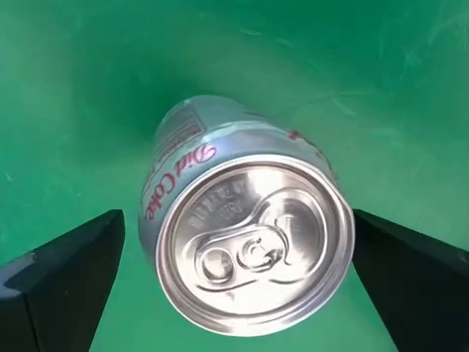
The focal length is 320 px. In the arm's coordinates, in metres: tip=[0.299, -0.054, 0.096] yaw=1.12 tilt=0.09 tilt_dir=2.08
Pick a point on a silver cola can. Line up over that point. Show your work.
Silver cola can: at (247, 218)
Spot straight below the gripper: (243, 228)
Offset right in the image ≈ 0.000 m
Offset up in the image ≈ 0.008 m
Image right, in the arm's axes = (cos(yaw), sin(yaw)) = (cos(1.12), sin(1.12)) = (0.436, 0.900)
Image up, in the arm's axes = (-sin(yaw), cos(yaw)) = (-0.900, 0.436)
Move = offset right × image right + offset up × image up = 0.000 × (0.436, 0.900) + 0.008 × (-0.900, 0.436) = (-0.007, 0.003) m
Target = tip + move = (0.299, -0.054) + (-0.007, 0.003) = (0.292, -0.051) m
Distance to move = √((-0.007)² + 0.003²) = 0.008 m
Lined up already (within 0.02 m)? 0.008 < 0.02, so yes
